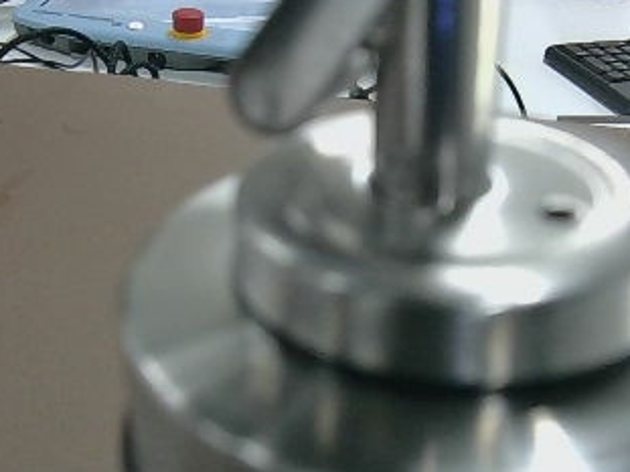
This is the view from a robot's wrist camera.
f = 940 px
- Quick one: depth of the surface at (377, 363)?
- Its depth is about 12.8 cm.
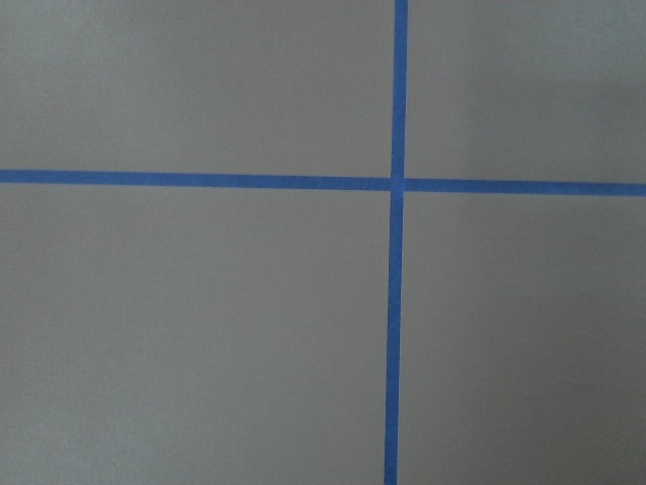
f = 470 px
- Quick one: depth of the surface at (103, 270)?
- Its depth is about 35.8 cm.
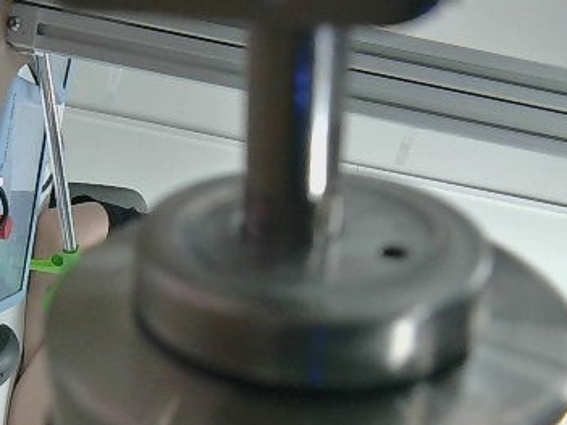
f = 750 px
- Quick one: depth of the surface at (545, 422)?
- Its depth is about 11.8 cm.
